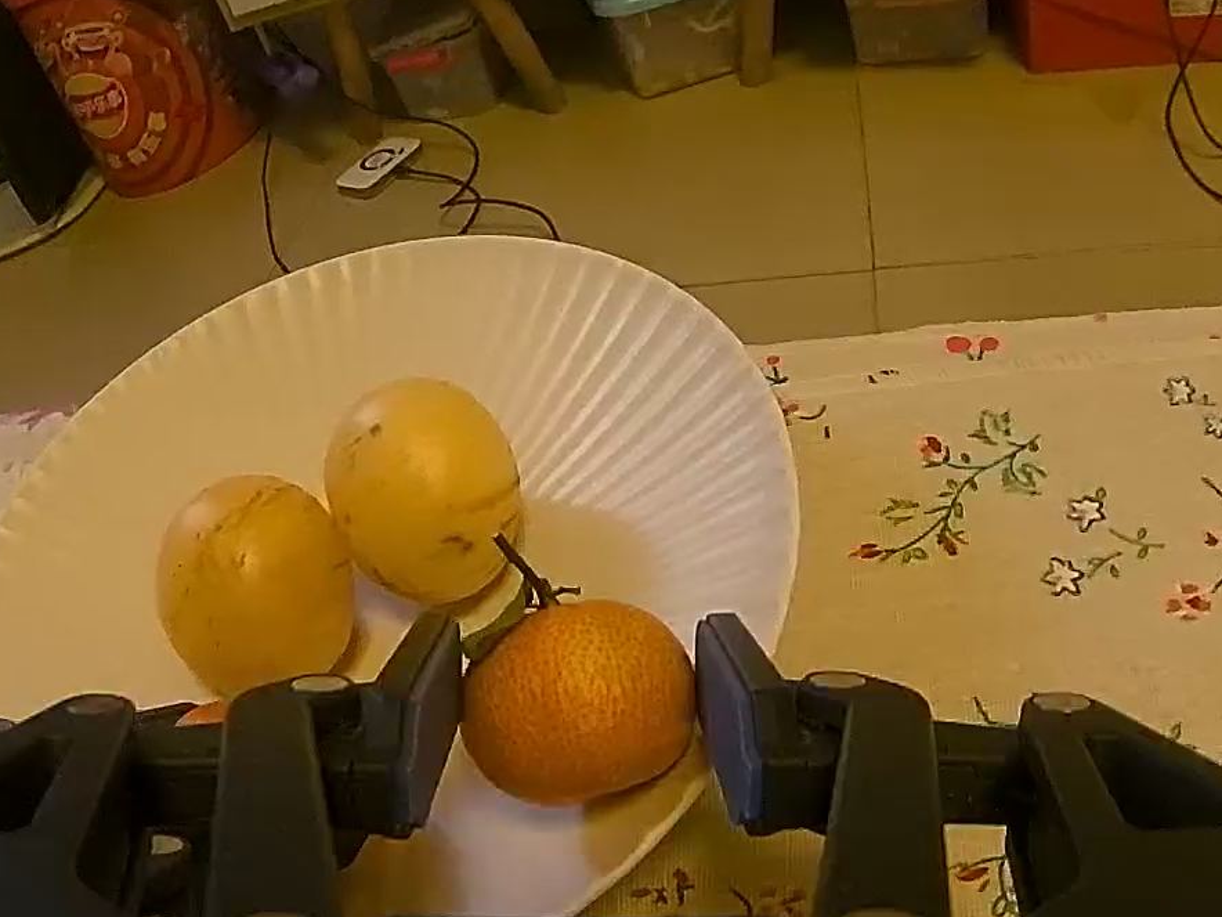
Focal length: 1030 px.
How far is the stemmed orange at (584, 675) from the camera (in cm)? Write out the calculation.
True size ≈ 3.1 cm
Opposite edges: (544, 806), (608, 600)
Apparent size = sqrt((608 - 544)^2 + (806 - 600)^2) = 216 px
Distance from the camera = focal length * true size / apparent size = 1030 * 3.1 / 216 = 14.8 cm
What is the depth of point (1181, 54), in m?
0.848
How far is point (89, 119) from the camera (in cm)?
117.8
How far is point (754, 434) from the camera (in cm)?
21.0
